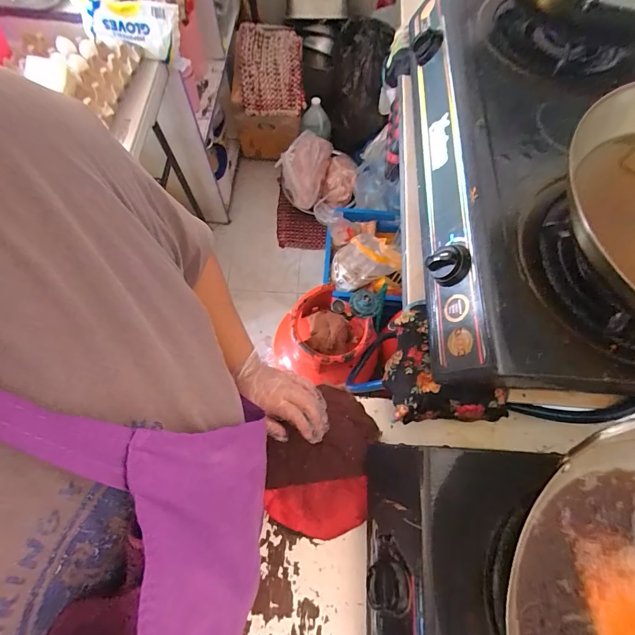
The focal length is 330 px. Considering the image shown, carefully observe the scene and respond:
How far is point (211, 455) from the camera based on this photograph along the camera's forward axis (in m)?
0.219

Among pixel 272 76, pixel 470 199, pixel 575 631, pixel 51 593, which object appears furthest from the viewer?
pixel 272 76

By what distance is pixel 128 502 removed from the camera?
0.183 m

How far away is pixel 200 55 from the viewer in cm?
126.8

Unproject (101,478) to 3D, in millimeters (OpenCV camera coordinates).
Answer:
(-101, 76, 157)

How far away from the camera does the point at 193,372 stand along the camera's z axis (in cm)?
22.6

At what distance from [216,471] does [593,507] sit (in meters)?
0.343

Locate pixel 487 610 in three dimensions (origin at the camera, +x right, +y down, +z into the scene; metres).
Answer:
(0.174, 0.300, 0.342)

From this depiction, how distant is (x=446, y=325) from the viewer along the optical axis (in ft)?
1.344

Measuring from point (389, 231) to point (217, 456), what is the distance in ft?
3.996

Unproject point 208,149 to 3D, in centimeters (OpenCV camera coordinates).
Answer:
(-43.0, -66.5, 132.1)

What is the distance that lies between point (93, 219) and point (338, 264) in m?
0.958

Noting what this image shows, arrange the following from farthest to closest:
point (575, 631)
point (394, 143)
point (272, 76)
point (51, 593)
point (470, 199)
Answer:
1. point (272, 76)
2. point (394, 143)
3. point (470, 199)
4. point (575, 631)
5. point (51, 593)

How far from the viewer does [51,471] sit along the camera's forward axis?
0.503 feet

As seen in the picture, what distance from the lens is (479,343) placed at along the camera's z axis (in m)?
0.371

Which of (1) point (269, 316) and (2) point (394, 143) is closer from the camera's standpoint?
(2) point (394, 143)

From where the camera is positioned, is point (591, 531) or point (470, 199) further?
point (470, 199)

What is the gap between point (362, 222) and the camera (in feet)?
4.103

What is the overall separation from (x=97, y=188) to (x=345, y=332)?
682 mm

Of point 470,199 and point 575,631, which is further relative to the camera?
point 470,199

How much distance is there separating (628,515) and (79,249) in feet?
1.591

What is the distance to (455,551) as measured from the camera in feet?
1.242

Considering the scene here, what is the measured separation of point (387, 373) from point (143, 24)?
0.994 m
